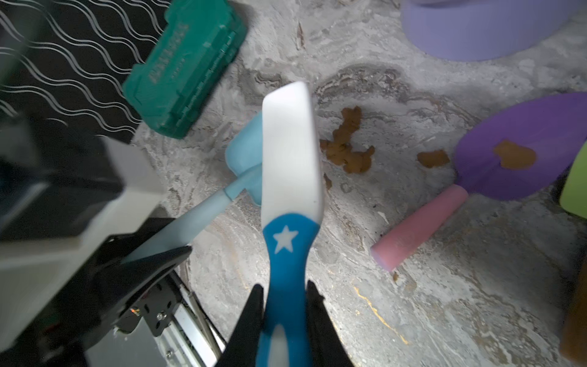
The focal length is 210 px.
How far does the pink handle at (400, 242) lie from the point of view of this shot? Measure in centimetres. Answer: The camera is 19.0 cm from the pink handle at (400, 242).
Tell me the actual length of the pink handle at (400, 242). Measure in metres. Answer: Estimated 0.106 m.
